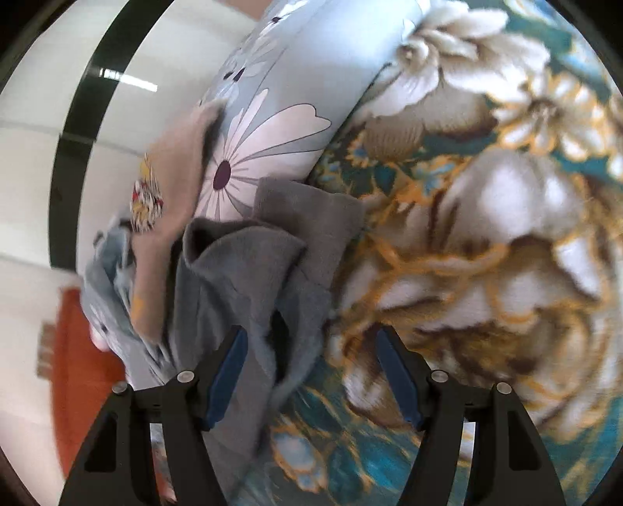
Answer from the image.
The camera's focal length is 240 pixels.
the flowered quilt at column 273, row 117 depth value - 7 in
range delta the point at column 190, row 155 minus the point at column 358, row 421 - 5 in
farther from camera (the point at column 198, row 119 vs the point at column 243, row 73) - the point at column 243, row 73
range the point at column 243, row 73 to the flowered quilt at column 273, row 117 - 9 in
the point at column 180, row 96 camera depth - 39 in
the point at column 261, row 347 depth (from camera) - 6 in
